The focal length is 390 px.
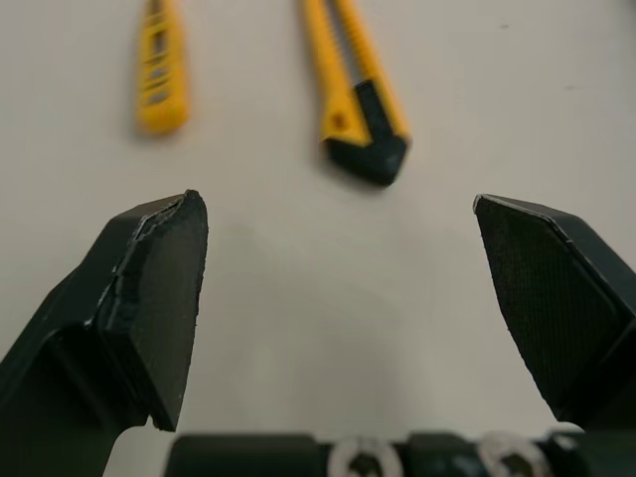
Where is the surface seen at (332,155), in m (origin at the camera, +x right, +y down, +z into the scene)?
(0.005, -0.032, 0.152)

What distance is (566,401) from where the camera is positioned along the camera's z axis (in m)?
0.065

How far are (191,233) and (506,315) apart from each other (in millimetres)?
71

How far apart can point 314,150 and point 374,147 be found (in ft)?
0.076

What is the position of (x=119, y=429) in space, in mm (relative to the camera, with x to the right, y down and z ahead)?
(-32, 31, 62)

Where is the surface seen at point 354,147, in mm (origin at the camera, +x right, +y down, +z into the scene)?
(14, -35, 151)

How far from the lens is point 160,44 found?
17.2cm

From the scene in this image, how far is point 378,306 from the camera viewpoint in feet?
0.355

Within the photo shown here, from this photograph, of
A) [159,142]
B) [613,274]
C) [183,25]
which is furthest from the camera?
[183,25]

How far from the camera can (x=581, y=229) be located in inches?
2.67

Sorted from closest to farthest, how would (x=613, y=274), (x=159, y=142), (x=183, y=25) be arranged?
(x=613, y=274), (x=159, y=142), (x=183, y=25)

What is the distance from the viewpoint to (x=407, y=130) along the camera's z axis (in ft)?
0.535

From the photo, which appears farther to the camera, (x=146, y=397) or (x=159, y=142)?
(x=159, y=142)

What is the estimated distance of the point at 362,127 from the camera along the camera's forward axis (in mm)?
157

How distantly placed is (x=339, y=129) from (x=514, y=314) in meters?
0.102

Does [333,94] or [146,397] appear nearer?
[146,397]

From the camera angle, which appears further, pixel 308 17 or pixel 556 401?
pixel 308 17

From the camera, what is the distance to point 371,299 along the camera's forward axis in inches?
4.32

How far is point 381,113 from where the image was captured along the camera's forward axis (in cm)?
16.1

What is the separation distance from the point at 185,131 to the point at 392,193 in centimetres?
8.1

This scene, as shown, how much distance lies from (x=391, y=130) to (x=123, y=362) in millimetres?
130

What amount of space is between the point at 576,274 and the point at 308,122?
0.120 meters

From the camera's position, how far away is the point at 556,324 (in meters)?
0.067
